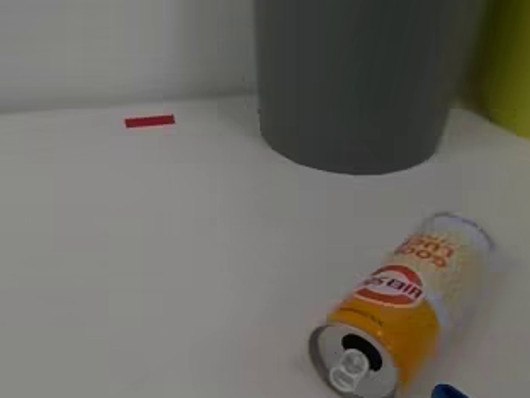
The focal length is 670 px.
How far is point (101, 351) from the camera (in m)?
0.38
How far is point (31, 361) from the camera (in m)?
0.37
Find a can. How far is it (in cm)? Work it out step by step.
Pixel: (381, 337)
Edges: (372, 274), (439, 341)
Apparent size = √((439 − 372)² + (341 − 274)²) = 95 px
Actual size ≈ 5.0 cm
Distance from the camera = focal length × actual size / apparent size = 670 × 5.0 / 95 = 35.3 cm
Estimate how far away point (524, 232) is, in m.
0.46
